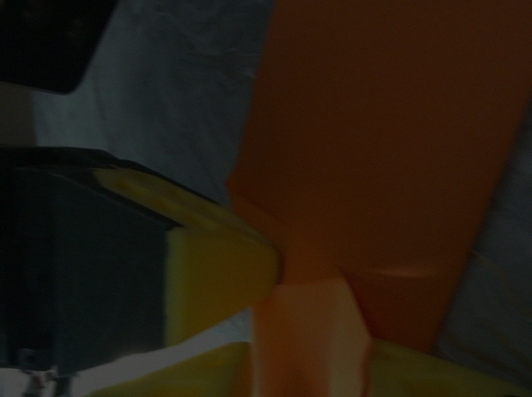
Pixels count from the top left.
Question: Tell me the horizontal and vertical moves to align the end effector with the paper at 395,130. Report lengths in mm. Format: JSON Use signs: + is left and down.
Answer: {"left_mm": -24, "down_mm": -51}

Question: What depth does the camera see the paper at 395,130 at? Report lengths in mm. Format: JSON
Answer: {"answer_mm": 97}

